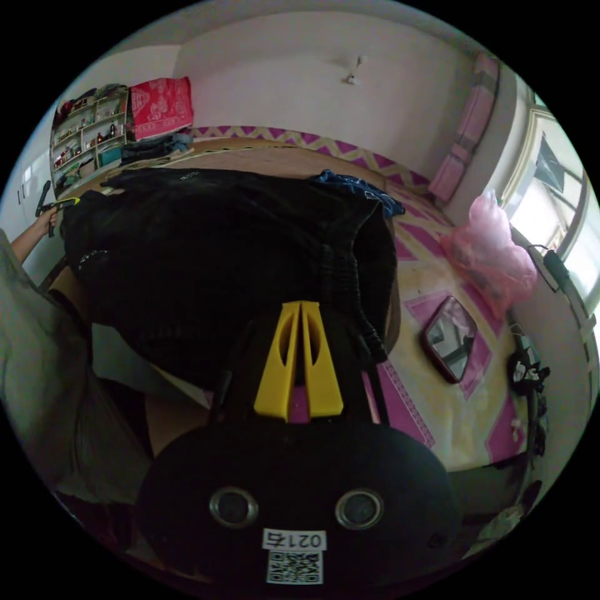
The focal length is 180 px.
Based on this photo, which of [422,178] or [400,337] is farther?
[422,178]

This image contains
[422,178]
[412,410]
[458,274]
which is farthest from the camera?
[422,178]

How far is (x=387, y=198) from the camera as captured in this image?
0.624 meters

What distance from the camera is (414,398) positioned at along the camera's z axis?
206 mm

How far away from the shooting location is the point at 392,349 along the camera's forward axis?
0.816ft

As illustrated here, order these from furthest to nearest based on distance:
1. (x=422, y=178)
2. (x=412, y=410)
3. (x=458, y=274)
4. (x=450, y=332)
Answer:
(x=422, y=178)
(x=458, y=274)
(x=450, y=332)
(x=412, y=410)

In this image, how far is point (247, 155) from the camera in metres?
0.885

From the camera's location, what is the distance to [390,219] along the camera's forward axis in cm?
55.9

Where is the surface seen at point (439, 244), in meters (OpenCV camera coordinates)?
(0.618, -0.273, 0.621)

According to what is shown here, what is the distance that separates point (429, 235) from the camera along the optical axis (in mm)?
646

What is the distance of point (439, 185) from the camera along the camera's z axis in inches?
51.69

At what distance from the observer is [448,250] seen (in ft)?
1.848

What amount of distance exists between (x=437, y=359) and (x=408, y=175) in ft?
8.156

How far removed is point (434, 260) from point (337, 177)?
19.12 inches

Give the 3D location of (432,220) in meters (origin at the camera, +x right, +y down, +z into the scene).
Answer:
(0.856, -0.548, 0.888)

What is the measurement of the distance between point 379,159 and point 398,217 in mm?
1849

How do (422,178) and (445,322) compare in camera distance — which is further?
(422,178)

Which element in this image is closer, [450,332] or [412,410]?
[412,410]

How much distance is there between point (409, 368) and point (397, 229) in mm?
513

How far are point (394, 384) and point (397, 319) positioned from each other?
0.117 metres

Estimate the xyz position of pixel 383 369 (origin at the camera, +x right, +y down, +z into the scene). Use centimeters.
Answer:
(11.5, 9.1, 22.4)

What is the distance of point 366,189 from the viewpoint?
58.9 cm

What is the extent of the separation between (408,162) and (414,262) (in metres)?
2.226
